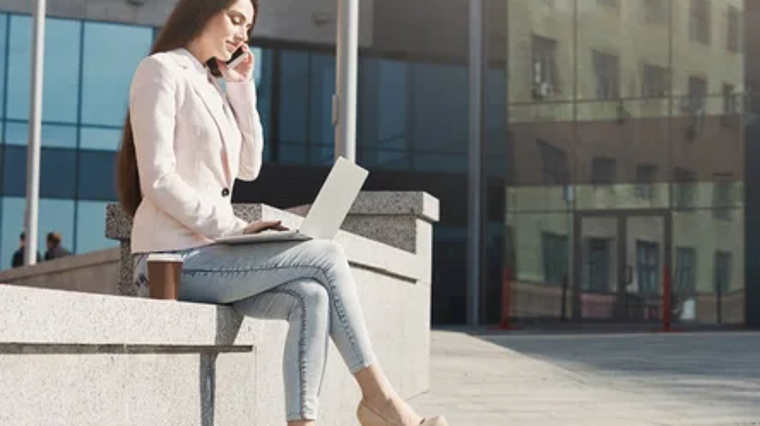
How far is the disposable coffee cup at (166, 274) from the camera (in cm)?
469.1
